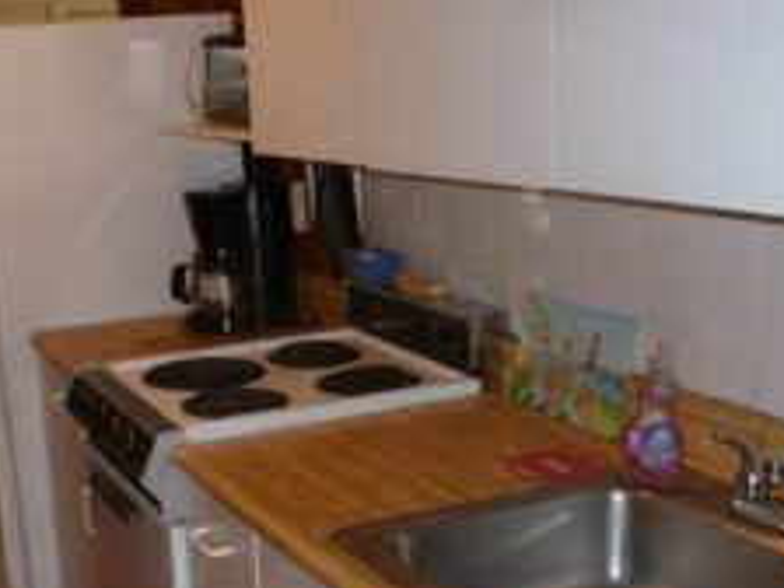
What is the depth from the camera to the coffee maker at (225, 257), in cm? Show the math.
Opposite edges: (232, 182), (232, 333)
True size across the view ~ 35.6 cm
Apparent size = 333 - 182 = 151 px
Focal length ~ 1230 px
Distance from the camera = focal length * true size / apparent size = 1230 * 35.6 / 151 = 290.0 cm
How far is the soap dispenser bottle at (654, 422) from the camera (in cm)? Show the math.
Opposite edges: (659, 343), (659, 484)
True size across the view ~ 20.3 cm
Apparent size = 484 - 343 = 141 px
Distance from the camera = focal length * true size / apparent size = 1230 * 20.3 / 141 = 177.1 cm
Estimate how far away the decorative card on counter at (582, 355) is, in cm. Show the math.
Opposite edges: (514, 336), (642, 373)
True size across the view ~ 22.5 cm
Apparent size = sqrt((642 - 514)**2 + (373 - 336)**2) = 133 px
Distance from the camera = focal length * true size / apparent size = 1230 * 22.5 / 133 = 208.1 cm
